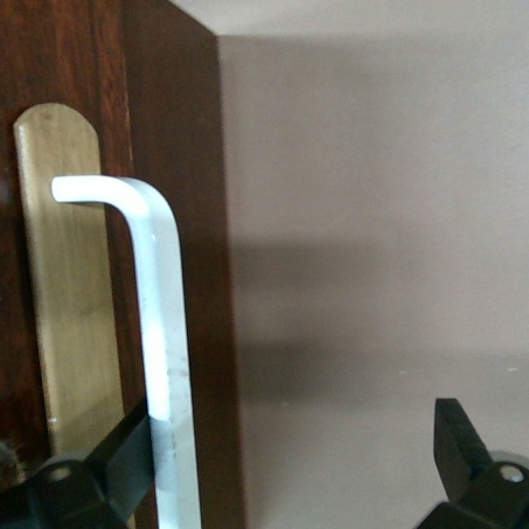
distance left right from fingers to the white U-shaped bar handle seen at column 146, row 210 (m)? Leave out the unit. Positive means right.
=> -0.040
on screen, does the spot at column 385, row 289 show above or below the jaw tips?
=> above
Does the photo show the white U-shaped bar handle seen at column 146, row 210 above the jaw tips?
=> yes
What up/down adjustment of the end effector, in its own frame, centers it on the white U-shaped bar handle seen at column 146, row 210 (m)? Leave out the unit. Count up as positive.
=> 0.077
